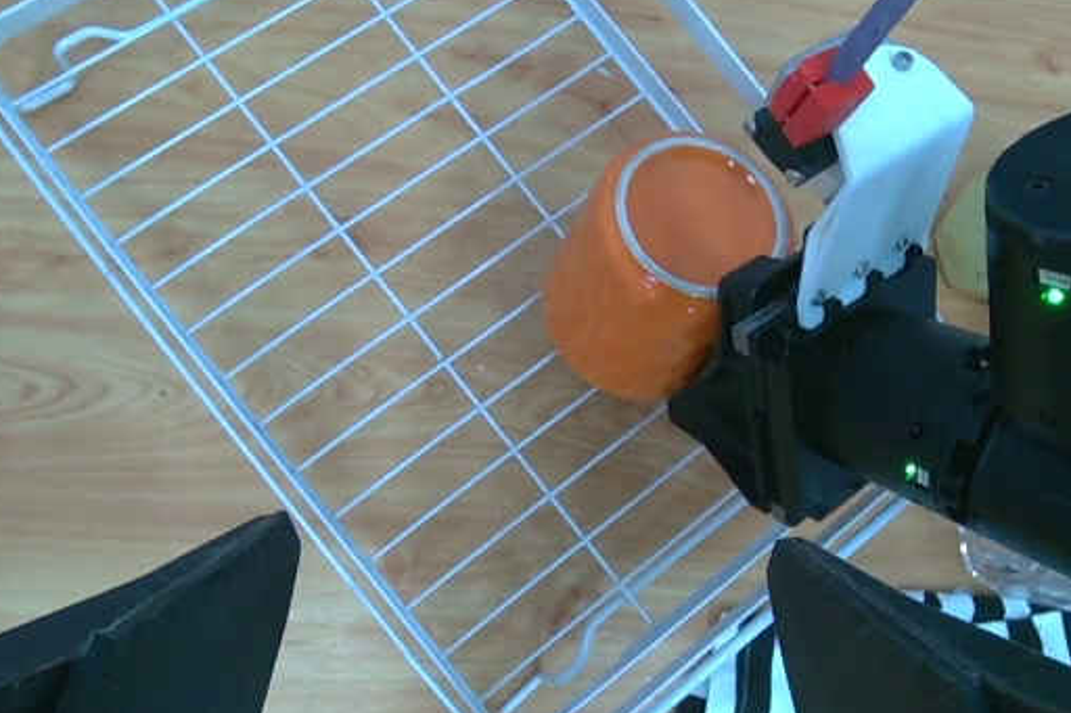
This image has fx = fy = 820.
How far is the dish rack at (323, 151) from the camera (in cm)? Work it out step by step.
True size ≈ 30.7 cm
Edges: (193, 387), (635, 42)
Apparent size = sqrt((635 - 193)^2 + (387 - 42)^2) = 561 px
Distance from the camera = focal length * true size / apparent size = 820 * 30.7 / 561 = 44.9 cm
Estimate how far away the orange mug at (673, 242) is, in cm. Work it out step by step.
True size ≈ 11.1 cm
Edges: (577, 374), (737, 155)
Apparent size = sqrt((737 - 577)^2 + (374 - 155)^2) = 271 px
Distance from the camera = focal length * true size / apparent size = 820 * 11.1 / 271 = 33.6 cm
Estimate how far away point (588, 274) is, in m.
0.321
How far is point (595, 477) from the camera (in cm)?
43.3
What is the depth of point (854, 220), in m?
0.235
